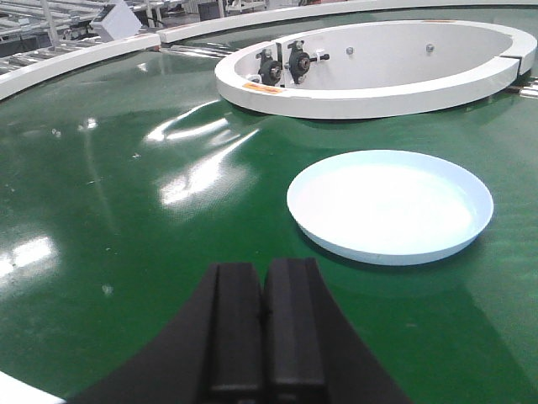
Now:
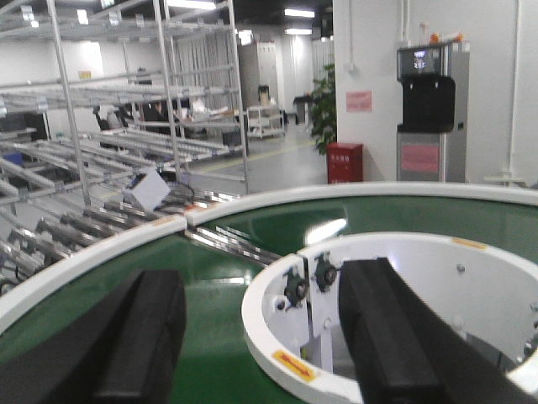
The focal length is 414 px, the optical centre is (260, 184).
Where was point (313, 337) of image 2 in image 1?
hidden
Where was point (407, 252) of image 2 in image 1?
[379, 41]
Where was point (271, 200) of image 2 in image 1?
[247, 22]
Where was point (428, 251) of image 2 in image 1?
[400, 35]
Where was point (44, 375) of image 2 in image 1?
on the gripper
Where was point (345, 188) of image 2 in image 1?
[323, 8]
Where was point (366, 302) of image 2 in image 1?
on the gripper
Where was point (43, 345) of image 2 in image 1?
on the gripper
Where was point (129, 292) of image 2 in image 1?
on the gripper
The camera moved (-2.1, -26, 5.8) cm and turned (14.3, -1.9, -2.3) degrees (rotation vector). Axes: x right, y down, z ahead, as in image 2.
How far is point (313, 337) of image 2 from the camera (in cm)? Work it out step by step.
Match in image 1: hidden, so can't triangulate
Depth ≈ 106.7 cm
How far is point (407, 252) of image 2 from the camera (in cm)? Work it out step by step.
Match in image 1: (379, 41)
Lens distortion: small
With the camera's turn undone = (379, 41) rotated by (-14.3, 1.9, 2.3) degrees = (391, 154)
Parallax in y = 154 − 252 = -98 px
Pixels from centre = 154 − 184 = -30 px
Depth = (focal length × move down − pixels from centre × move ahead) / parallax = (414 × (-26) − (-30) × 5.8) / (-98) = (-10764 − (-174)) / (-98) = -10590 / (-98) = 108.1 cm
